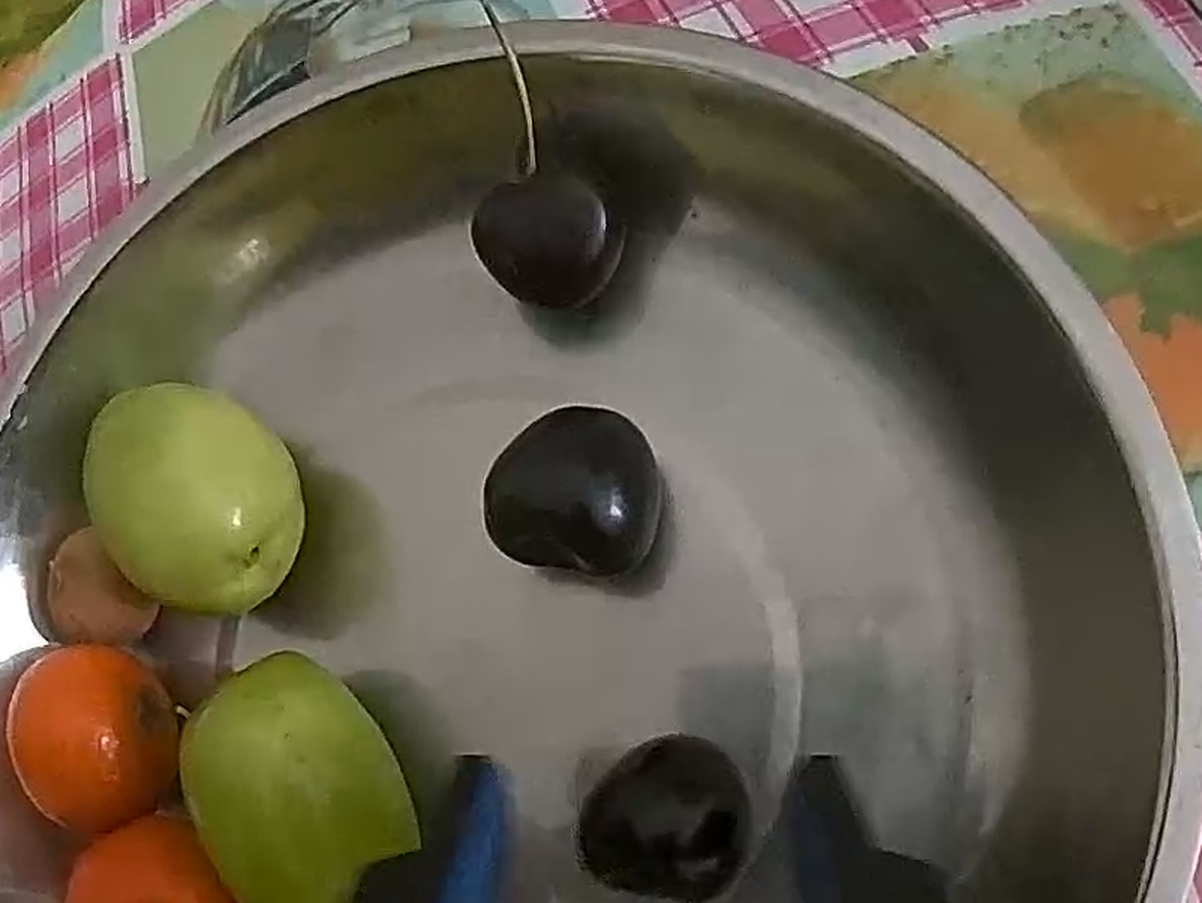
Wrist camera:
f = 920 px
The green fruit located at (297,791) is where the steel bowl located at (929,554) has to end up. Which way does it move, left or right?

left

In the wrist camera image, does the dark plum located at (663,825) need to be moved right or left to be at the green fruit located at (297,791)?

left

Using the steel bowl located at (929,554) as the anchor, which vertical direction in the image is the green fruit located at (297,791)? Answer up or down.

down

